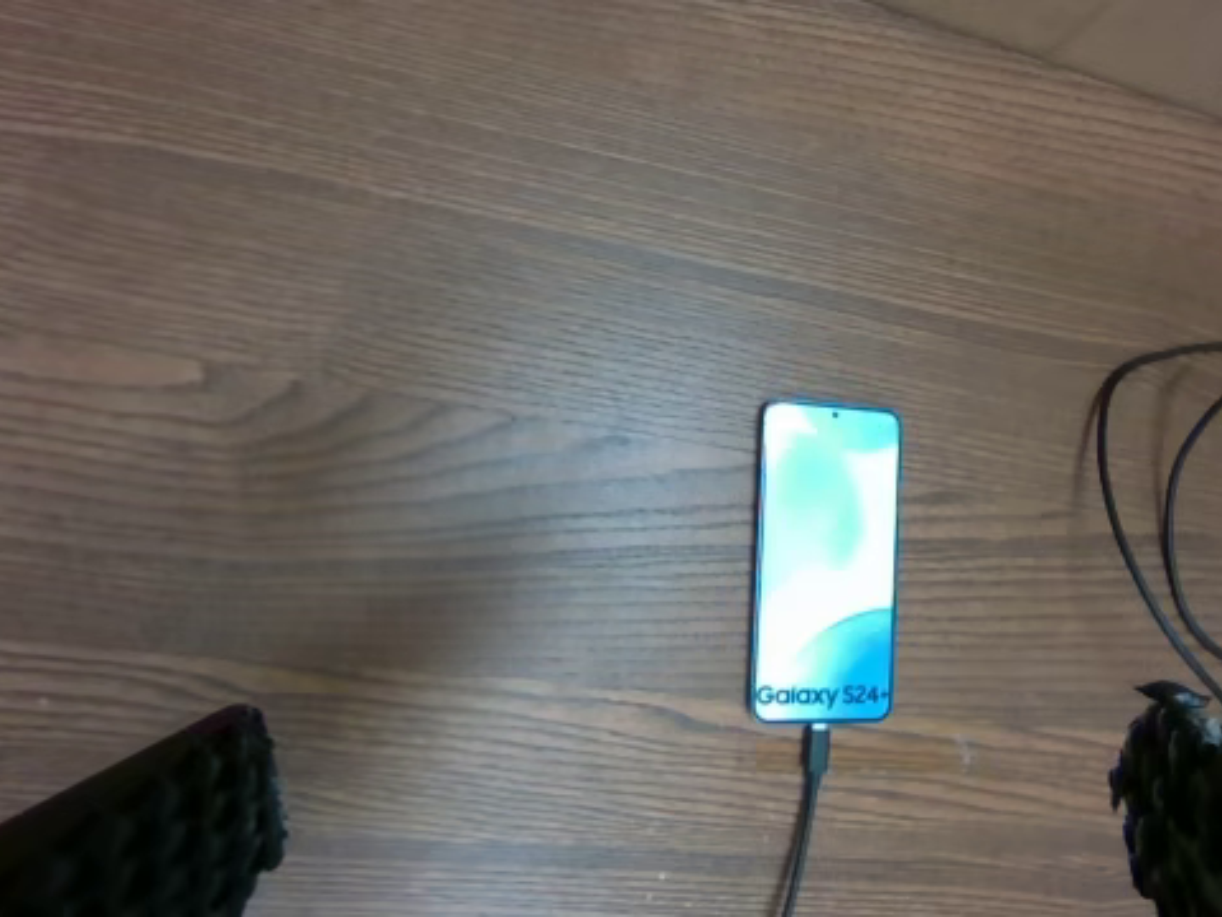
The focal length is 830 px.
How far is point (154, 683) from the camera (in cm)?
33.9
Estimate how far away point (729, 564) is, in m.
0.407
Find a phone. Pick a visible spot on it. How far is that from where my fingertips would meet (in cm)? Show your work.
Where the fingertips would meet: pixel (667, 753), depth ≈ 9.5 cm
Phone: pixel (831, 444), depth ≈ 41.5 cm
Forward = object depth − fingertip depth = 41.5 − 9.5 = 32.0 cm
Right of the fingertips ≈ 7.9 cm
Down from the fingertips ≈ -4.2 cm
Distance = √(forward² + right² + down²) = √(32.0² + 7.9² + (-4.2)²) = 33.2 cm
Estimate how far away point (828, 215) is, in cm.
43.2
